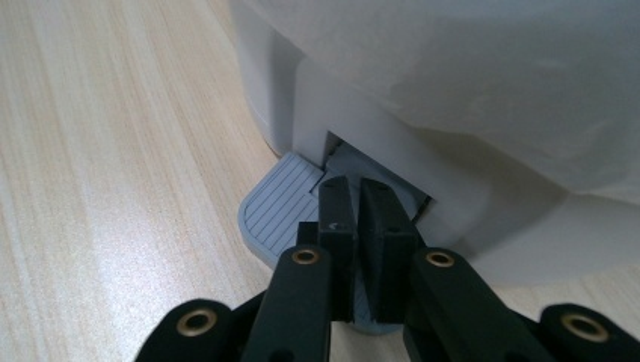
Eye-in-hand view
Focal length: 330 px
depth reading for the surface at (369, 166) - 0.099 m.
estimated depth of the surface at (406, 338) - 0.072 m.
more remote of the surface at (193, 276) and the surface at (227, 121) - The surface at (227, 121).
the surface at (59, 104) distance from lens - 0.138 m.
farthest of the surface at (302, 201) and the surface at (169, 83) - The surface at (169, 83).
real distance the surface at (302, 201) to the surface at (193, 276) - 0.048 m.
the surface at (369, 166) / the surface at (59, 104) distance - 0.134 m.
